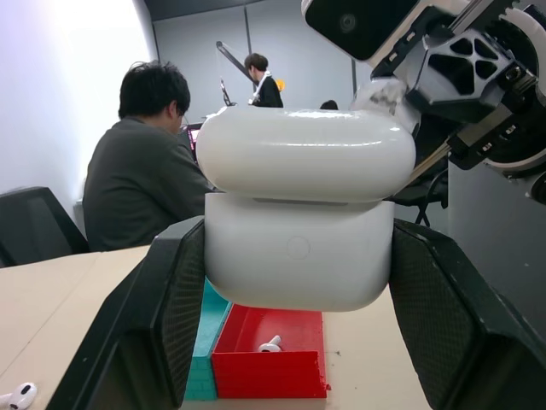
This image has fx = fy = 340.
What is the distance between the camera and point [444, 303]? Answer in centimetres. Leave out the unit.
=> 6.4
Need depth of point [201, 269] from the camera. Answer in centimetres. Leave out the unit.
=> 8.8
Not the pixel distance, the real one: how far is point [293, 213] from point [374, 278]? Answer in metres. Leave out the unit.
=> 0.026
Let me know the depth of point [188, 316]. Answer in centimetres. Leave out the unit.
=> 7.4
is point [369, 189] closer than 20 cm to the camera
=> yep
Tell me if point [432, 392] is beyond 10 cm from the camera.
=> nope
